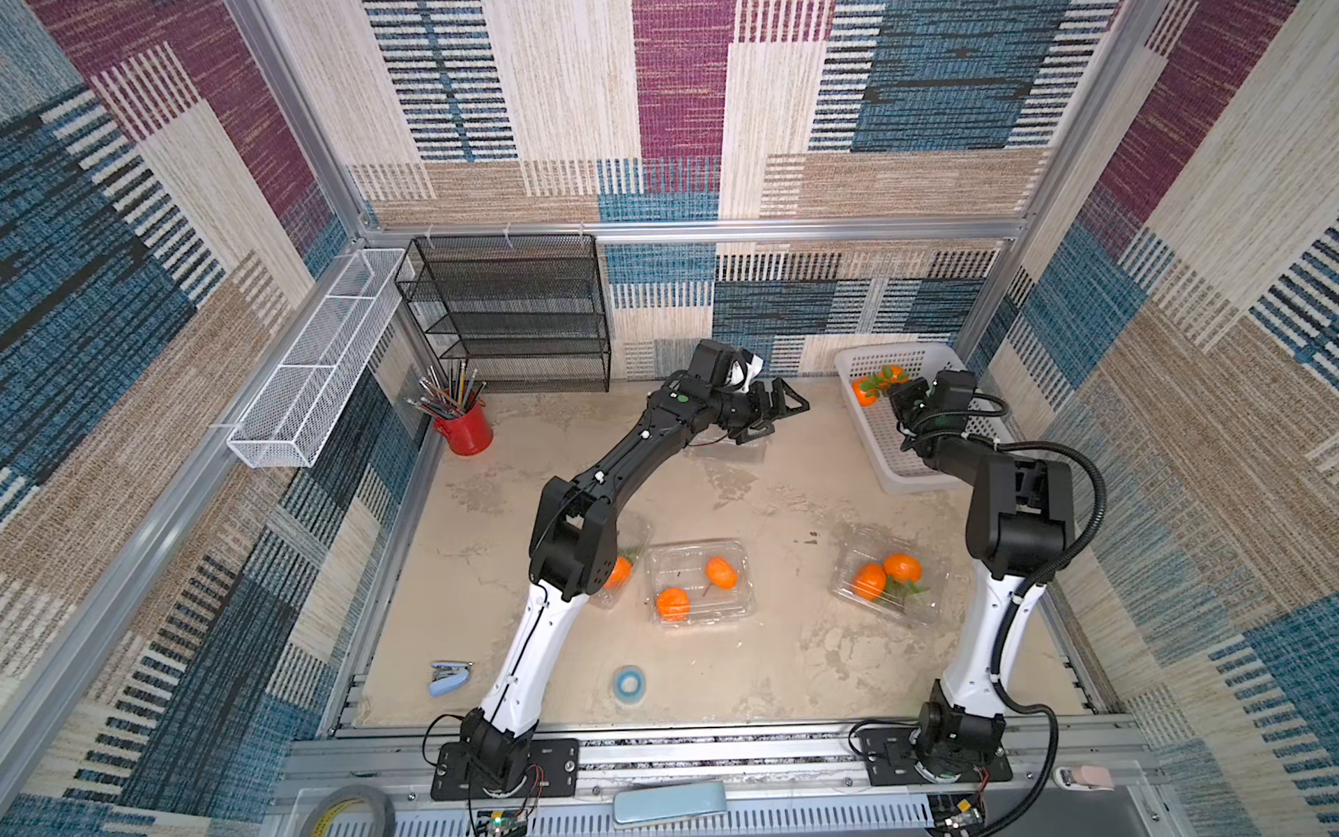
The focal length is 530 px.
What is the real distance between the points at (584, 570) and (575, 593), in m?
0.031
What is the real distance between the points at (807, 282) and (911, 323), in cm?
27.1
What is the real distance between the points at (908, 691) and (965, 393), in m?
0.471
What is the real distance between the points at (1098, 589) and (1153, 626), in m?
0.103
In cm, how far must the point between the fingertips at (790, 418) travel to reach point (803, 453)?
17.9
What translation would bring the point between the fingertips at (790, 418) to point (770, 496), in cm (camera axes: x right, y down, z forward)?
-1.2, 15.1, 12.3
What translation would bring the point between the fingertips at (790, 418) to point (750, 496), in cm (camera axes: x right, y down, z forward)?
-5.1, 14.9, 12.4
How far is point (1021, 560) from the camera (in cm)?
59.2
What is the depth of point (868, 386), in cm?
108.8
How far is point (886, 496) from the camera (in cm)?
103.3
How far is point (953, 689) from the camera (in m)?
0.662
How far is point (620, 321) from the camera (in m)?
1.148
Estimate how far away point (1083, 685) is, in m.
0.859
